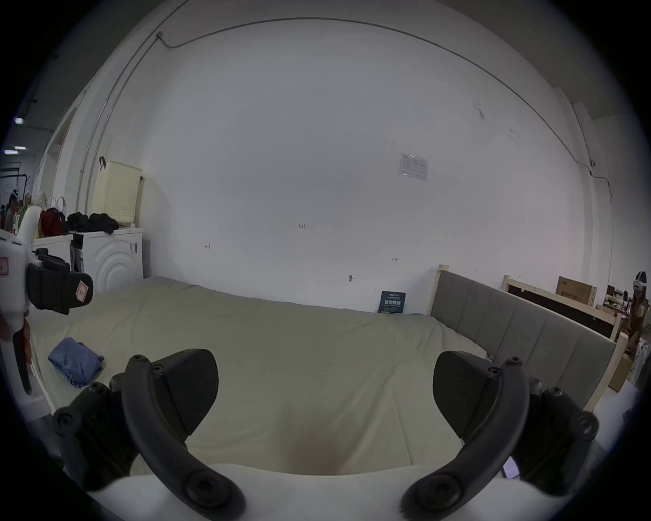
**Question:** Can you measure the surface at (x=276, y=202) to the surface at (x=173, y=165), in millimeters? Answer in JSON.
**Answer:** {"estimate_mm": 964}

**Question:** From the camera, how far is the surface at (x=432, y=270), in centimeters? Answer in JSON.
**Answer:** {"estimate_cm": 120.7}

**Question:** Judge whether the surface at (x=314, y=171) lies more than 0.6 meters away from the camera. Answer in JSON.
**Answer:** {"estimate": true}

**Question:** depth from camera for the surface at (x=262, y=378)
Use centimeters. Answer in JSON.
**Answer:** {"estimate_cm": 48.4}

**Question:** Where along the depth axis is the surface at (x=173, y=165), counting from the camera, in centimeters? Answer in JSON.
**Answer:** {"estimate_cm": 107.9}

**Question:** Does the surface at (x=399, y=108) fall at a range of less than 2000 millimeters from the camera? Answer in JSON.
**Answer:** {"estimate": true}

